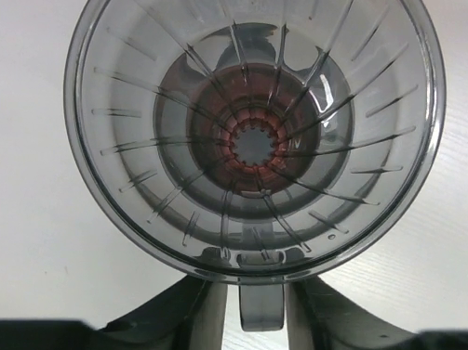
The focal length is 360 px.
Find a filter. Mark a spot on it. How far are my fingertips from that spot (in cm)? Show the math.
Where the fingertips would meet: pixel (253, 260), depth ≈ 14.9 cm
Filter: pixel (253, 129), depth ≈ 16.6 cm
Ahead = object depth - fingertip depth = 16.6 - 14.9 = 1.7 cm
Right of the fingertips ≈ 0.0 cm
Down from the fingertips ≈ -5.8 cm
Total distance = sqrt(ahead^2 + right^2 + down^2) = sqrt(1.7^2 + 0.0^2 + (-5.8)^2) = 6.0 cm
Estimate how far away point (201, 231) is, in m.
0.111
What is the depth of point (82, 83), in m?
0.103
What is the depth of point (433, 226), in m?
0.307
